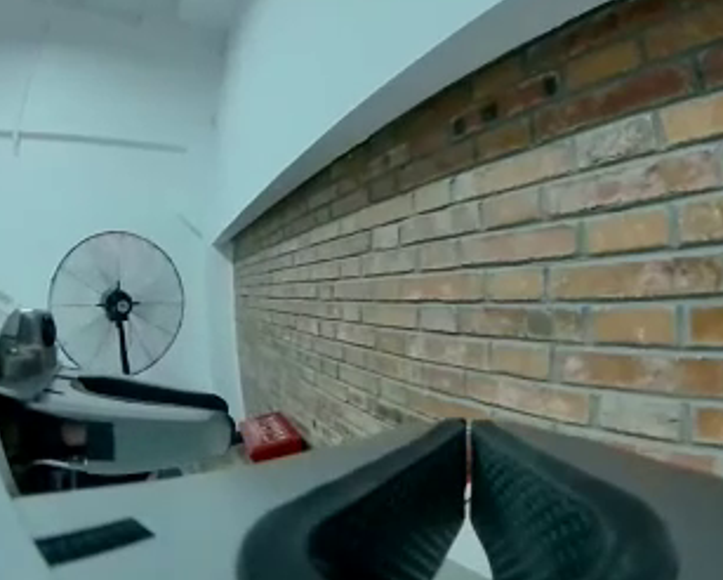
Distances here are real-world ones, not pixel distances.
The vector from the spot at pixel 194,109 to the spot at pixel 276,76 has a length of 67.9 inches.
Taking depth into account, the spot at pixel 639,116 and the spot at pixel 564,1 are 6.5 inches apart.
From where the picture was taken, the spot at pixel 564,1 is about 10.8 inches away.
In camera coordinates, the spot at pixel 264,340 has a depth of 70.0 inches.
